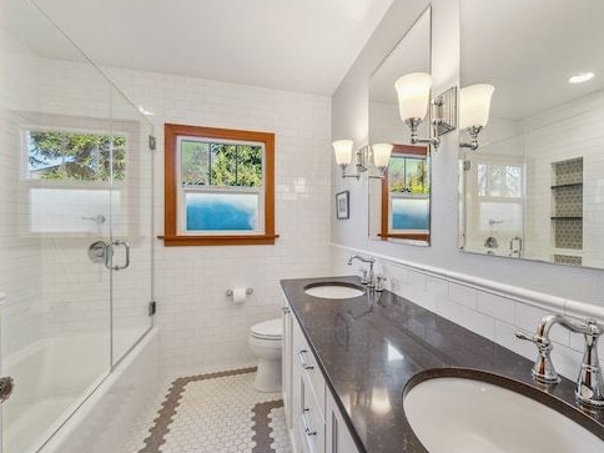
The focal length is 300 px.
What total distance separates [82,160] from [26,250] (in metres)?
0.65

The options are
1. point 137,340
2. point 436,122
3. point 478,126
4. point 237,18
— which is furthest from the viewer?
point 137,340

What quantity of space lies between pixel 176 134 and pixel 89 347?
163 centimetres

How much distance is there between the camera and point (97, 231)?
2260 millimetres

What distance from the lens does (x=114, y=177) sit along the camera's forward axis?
2.35 meters

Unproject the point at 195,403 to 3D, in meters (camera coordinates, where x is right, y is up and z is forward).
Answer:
(-0.71, -1.21, 2.13)

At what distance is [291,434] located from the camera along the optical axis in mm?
1538

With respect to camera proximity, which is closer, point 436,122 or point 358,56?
point 436,122

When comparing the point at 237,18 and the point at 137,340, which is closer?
the point at 237,18

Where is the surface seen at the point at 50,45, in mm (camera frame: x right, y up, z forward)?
(-1474, 1073, 2007)

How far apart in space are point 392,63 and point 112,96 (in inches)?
75.8

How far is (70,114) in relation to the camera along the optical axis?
2.18 m

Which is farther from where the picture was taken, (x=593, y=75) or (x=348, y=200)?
(x=348, y=200)

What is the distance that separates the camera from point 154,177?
255cm

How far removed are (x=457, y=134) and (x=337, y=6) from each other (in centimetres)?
114

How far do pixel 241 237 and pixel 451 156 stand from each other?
1.88 m

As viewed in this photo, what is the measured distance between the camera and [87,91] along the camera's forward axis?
223 centimetres

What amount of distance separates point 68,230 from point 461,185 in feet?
7.88

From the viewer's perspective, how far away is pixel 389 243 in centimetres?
177

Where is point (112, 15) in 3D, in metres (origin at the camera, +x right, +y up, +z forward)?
(-1.09, 1.23, 1.94)

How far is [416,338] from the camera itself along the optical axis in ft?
3.35

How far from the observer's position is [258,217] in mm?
2769

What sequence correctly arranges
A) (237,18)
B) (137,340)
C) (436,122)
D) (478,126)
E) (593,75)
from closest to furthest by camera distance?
1. (593,75)
2. (478,126)
3. (436,122)
4. (237,18)
5. (137,340)
